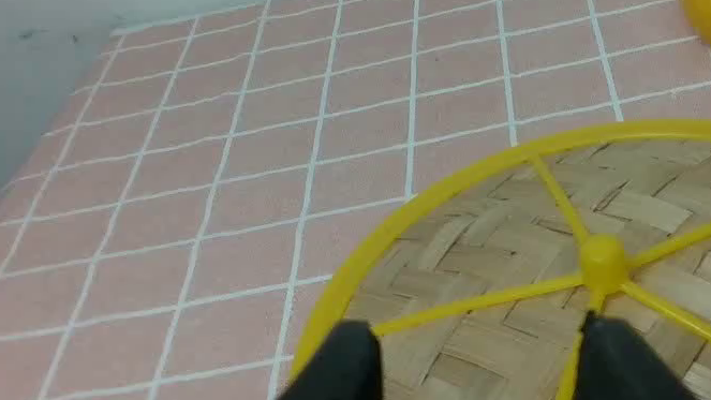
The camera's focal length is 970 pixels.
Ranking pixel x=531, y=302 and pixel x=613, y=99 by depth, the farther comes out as pixel x=613, y=99.
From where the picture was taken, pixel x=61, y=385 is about 37.3cm away.
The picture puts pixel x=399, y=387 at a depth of 29.8cm.
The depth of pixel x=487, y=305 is 30.6cm.
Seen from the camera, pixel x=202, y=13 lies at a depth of 58.7cm.
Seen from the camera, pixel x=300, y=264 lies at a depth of 38.4cm.
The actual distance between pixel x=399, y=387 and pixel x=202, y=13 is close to 35.0cm.
